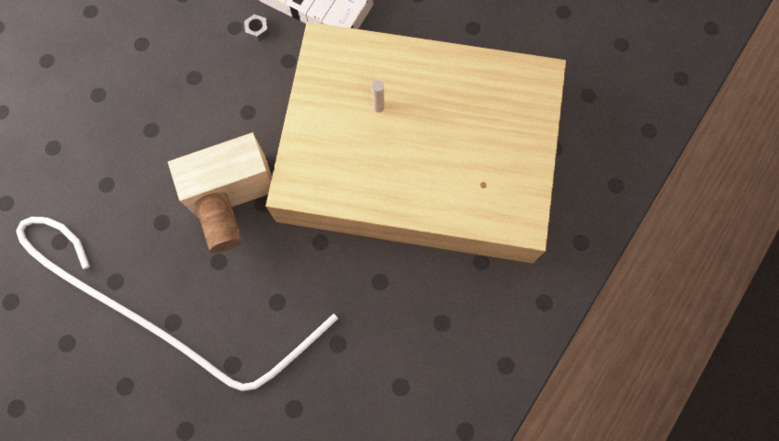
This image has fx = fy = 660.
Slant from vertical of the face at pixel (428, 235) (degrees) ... 2°
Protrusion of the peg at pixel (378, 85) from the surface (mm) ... 38 mm
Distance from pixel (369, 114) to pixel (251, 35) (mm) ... 147 mm
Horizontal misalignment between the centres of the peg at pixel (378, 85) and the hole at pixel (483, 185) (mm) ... 104 mm
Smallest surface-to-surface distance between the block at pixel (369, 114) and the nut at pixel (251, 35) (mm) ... 43 mm
